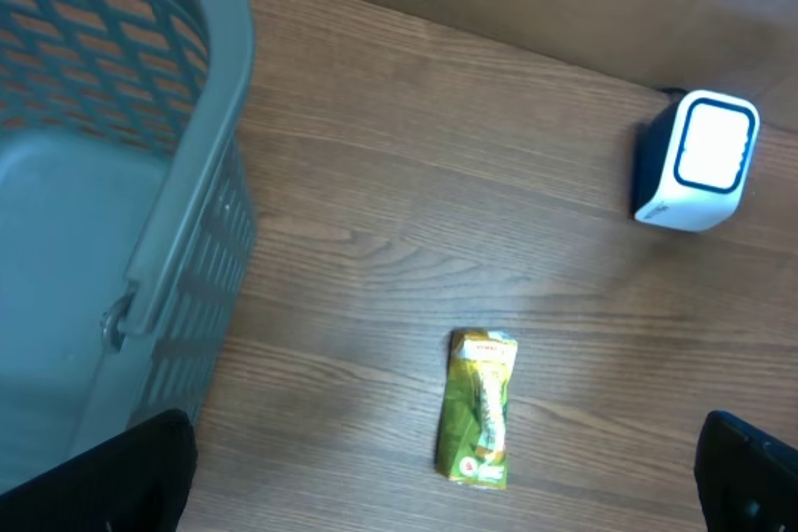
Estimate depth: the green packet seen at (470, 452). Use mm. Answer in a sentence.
The distance between the lens and the green packet seen at (470, 452) is 414 mm.
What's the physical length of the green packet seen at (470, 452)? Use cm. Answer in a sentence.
The length of the green packet seen at (470, 452) is about 13.1 cm.
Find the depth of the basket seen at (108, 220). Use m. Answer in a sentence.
The range from the camera to the basket seen at (108, 220) is 0.427 m.
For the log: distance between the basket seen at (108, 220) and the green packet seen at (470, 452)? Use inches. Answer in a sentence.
A straight line from the basket seen at (108, 220) to the green packet seen at (470, 452) would be 15.1 in long.
